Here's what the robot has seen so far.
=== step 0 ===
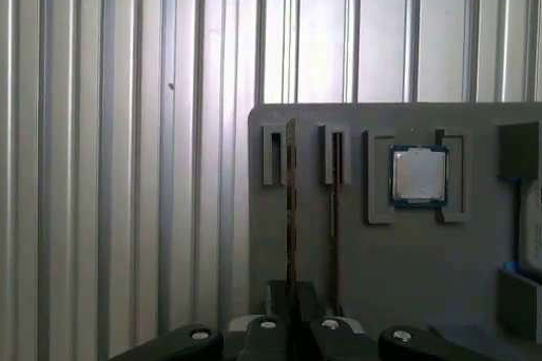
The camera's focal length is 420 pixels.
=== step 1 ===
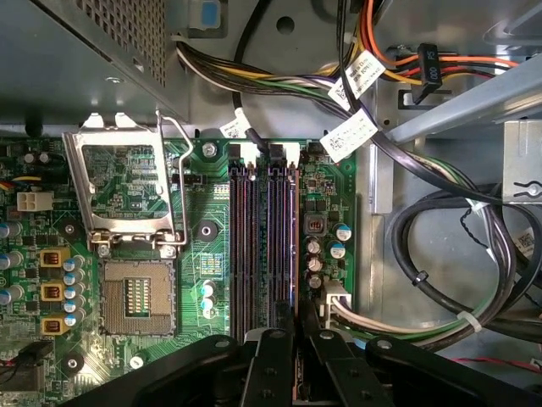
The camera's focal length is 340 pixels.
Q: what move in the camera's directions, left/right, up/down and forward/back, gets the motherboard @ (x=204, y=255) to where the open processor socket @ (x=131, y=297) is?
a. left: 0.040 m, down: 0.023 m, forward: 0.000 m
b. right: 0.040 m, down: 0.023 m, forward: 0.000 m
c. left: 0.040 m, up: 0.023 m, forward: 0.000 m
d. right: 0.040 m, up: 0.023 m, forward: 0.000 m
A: a. left: 0.040 m, down: 0.023 m, forward: 0.000 m
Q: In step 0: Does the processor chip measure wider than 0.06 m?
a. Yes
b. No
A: b. No
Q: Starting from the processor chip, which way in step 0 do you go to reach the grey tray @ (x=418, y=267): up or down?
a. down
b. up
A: a. down
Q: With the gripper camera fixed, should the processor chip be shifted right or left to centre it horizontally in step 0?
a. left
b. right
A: a. left
